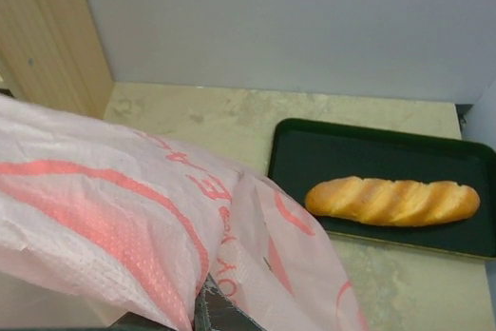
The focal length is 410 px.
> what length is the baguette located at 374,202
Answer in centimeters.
I make the baguette located at 374,202 about 21.9cm.
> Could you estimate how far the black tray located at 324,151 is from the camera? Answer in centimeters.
61.5cm, roughly.
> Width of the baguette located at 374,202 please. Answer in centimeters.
It's about 5.9cm across.
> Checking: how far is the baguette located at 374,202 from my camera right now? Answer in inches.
Roughly 20.9in.
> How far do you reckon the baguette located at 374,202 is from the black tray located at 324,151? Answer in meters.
Best guess: 0.119m.
